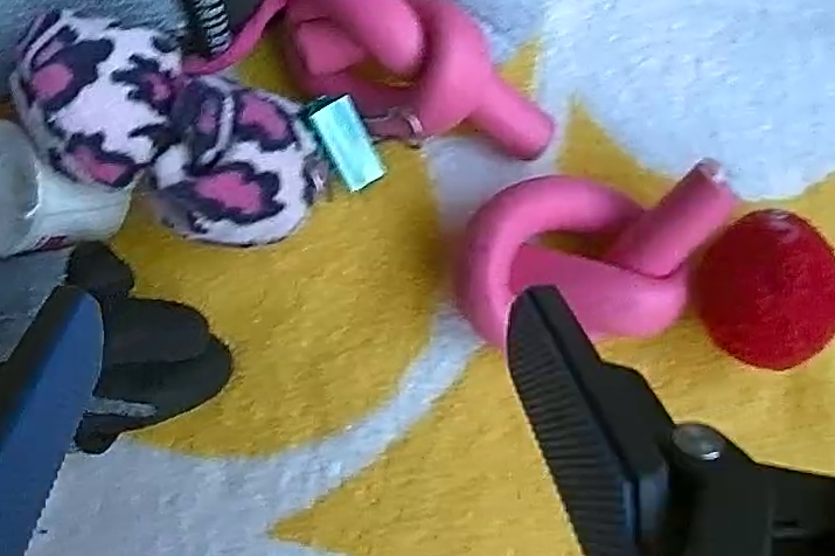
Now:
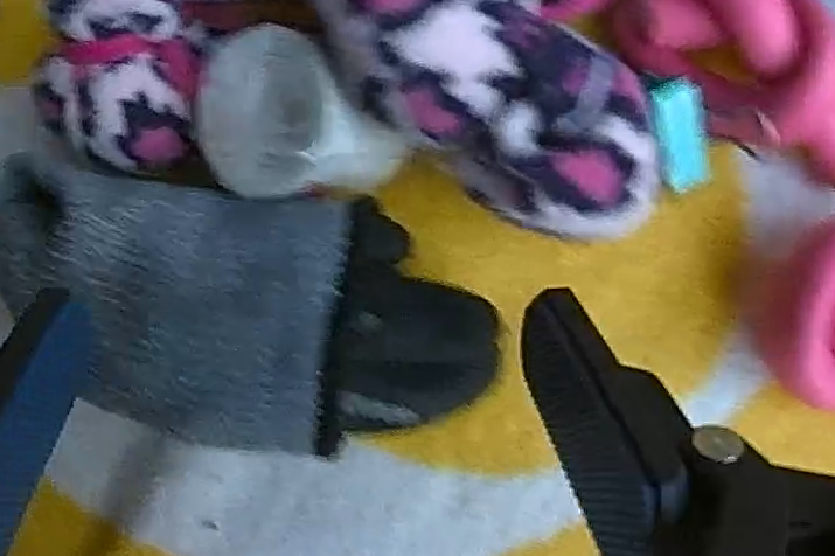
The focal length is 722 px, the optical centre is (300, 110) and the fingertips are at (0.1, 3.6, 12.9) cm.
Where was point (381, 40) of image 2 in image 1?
[49, 119]
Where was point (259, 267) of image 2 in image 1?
[5, 305]
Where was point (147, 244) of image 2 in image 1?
out of view
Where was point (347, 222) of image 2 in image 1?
[66, 262]
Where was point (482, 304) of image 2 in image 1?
[194, 312]
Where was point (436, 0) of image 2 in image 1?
[87, 81]
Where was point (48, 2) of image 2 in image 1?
out of view
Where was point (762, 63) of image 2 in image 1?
[396, 68]
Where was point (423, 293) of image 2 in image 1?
[148, 309]
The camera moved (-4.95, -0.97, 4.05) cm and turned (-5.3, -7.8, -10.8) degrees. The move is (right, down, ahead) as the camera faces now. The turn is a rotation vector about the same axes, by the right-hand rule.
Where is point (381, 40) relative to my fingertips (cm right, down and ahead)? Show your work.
Same point in image 1: (49, 119)
Lens distortion: small
With the camera's turn undone = (49, 119) rotated by (5.3, 7.8, 10.8) degrees = (162, 16)
Disparity in x = 162 - 381 = -219 px
Pixels from centre = 162 - 300 = -138 px
Depth = (focal length · move right - pixels from centre · move ahead) / disparity = (722 · (-4.95) - (-138) · 4.05) / (-219) = (-3573.9 - (-558.9)) / (-219) = -3015 / (-219) = 13.8 cm
Right of the camera = (x - centre x) · depth / focal length = (381 - 300) · 13.8 / 722 = 1.5 cm
Down from the camera = (y - centre y) · depth / focal length = (40 - 110) · 13.8 / 722 = -1.3 cm
Offset = (right, down, depth) - fingertips = (1.5, -1.3, 13.8) - (0.1, 3.6, 12.9) = (1.4, -4.9, 0.9) cm
Between the fingers? no
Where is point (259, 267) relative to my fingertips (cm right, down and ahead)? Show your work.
Same point in image 1: (5, 305)
Lens distortion: too large to triangulate
Depth ≈ 13.9 cm
Right of the camera = (x - centre x) · depth / focal length = (259 - 300) · 13.9 / 722 = -0.8 cm
Down from the camera = (y - centre y) · depth / focal length = (267 - 110) · 13.9 / 722 = 3.0 cm
Offset = (right, down, depth) - fingertips = (-0.8, 3.0, 13.9) - (0.1, 3.6, 12.9) = (-0.9, -0.6, 1.0) cm
Between the fingers? maybe
